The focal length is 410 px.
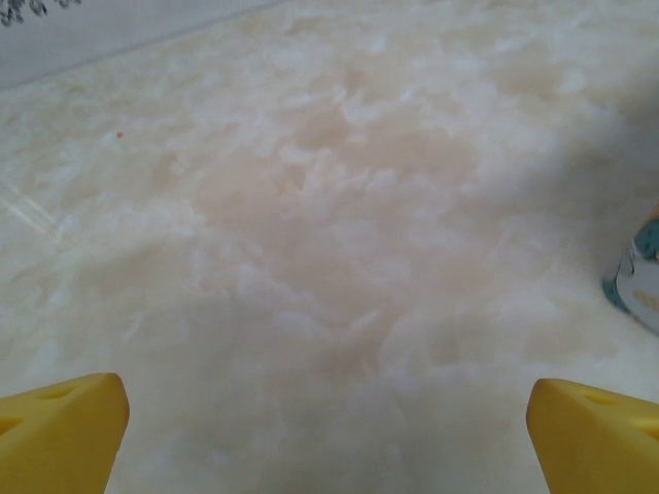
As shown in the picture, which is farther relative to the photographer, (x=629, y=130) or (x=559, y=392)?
(x=629, y=130)

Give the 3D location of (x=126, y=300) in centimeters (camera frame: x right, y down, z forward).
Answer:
(-10.6, 2.7, 21.7)

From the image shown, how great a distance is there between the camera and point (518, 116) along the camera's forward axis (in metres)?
0.236

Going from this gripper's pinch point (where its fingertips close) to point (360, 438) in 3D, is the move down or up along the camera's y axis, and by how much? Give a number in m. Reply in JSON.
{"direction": "down", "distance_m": 0.039}

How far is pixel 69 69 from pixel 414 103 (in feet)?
1.178

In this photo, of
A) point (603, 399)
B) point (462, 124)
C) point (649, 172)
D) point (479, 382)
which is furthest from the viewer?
point (462, 124)

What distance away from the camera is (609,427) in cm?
6.9

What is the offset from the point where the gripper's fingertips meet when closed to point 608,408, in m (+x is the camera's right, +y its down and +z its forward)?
(0.053, -0.005, -0.019)

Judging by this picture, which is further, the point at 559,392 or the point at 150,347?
the point at 150,347

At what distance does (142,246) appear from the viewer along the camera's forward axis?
0.779 feet

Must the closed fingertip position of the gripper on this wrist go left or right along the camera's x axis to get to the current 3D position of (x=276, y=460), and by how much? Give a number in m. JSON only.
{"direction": "left", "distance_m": 0.019}

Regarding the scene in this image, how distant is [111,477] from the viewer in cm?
16.6

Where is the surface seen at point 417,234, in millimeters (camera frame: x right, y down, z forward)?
(48, -8, 204)

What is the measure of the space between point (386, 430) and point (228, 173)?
179 millimetres

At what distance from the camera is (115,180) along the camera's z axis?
278 mm

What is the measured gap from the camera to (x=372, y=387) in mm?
166

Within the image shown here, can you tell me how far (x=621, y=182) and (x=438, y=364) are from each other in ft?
0.431

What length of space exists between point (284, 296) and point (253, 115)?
0.152 meters

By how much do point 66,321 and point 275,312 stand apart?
0.119 m

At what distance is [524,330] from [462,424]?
47 mm

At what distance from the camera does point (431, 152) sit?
23.3 centimetres

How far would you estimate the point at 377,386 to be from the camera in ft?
0.543

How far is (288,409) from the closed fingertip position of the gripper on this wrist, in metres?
0.082

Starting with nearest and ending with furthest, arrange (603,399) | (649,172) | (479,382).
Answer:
1. (603,399)
2. (479,382)
3. (649,172)

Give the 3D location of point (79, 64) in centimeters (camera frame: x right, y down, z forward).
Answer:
(-25.1, -19.2, 41.3)

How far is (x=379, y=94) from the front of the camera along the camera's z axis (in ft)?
0.898

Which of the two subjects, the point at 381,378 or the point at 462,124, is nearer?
the point at 381,378
